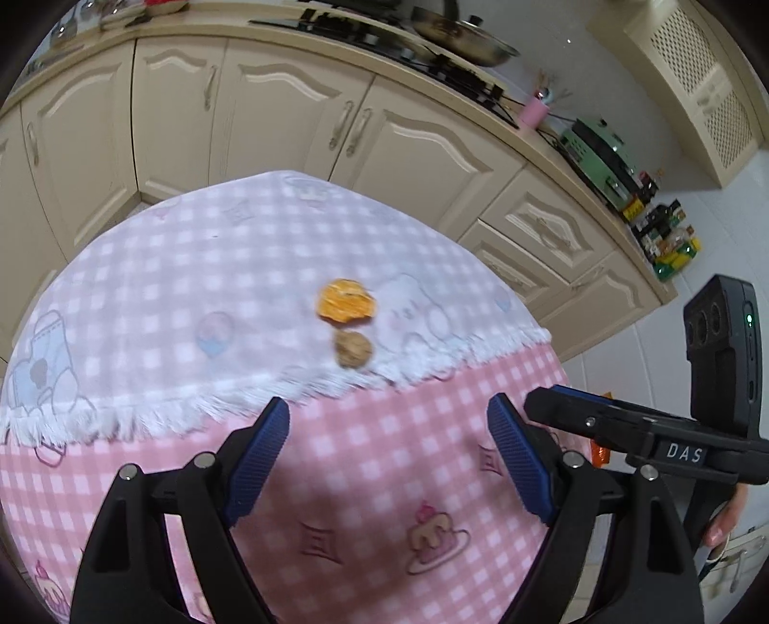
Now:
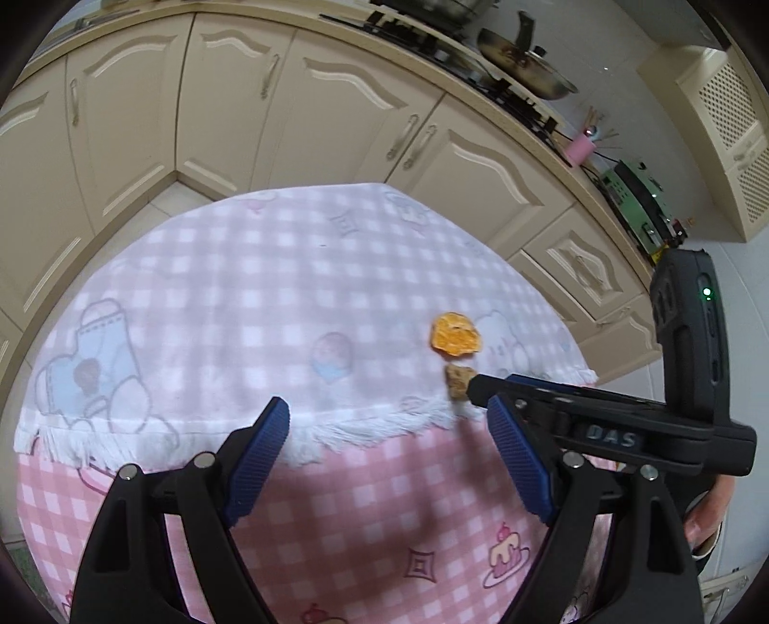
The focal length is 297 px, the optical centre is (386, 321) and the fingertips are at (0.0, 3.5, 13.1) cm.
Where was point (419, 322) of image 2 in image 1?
[307, 293]
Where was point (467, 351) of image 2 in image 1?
[358, 316]
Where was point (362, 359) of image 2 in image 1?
[244, 333]
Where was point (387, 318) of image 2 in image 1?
[272, 293]
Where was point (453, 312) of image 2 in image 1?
[343, 279]
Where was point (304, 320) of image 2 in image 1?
[192, 305]
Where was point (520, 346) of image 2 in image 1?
[437, 308]
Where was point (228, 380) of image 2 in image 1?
[130, 362]
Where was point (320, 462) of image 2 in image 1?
[203, 430]
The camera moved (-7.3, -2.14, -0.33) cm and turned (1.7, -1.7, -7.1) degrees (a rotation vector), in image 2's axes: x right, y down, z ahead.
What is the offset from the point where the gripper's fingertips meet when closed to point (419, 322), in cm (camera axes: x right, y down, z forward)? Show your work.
Same point in image 1: (307, 293)
Lens distortion: small
With the camera's turn undone = (307, 293) rotated by (-1.7, 1.7, 7.1) degrees = (320, 293)
Shift in x = 320 − 419 = -99 px
Pixels from centre = 320 − 386 = -66 px
Depth = (focal length × move right − pixels from centre × move ahead) / shift = (297 × (-7.3) − (-66) × (-0.33)) / (-99) = (-2168.1 − 21.78) / (-99) = -2189.88 / (-99) = 22.1 cm
Right of the camera = (x − centre x) × depth / focal length = (419 − 386) × 22.1 / 297 = 2.5 cm
Down from the camera = (y − centre y) × depth / focal length = (322 − 321) × 22.1 / 297 = 0.1 cm
Offset = (right, down, depth) − fingertips = (2.5, 0.1, 22.1) − (0.0, 3.5, 13.1) = (2.5, -3.4, 9.0) cm
Would the fingertips close on that exact spot? no
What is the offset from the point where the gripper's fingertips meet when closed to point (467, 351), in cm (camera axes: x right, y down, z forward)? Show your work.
Same point in image 1: (358, 316)
Lens distortion: small
With the camera's turn undone = (358, 316) rotated by (-1.7, 1.7, 7.1) degrees = (367, 322)
Shift in x = 367 − 467 = -100 px
Pixels from centre = 367 − 386 = -19 px
Depth = (focal length × move right − pixels from centre × move ahead) / shift = (297 × (-7.3) − (-19) × (-0.33)) / (-100) = (-2168.1 − 6.27) / (-100) = -2174.37 / (-100) = 21.7 cm
Right of the camera ≈ 6.1 cm
Down from the camera ≈ 2.3 cm
Offset = (right, down, depth) − fingertips = (6.1, 2.3, 21.7) − (0.0, 3.5, 13.1) = (6.1, -1.2, 8.6) cm
Would the fingertips close on that exact spot? no
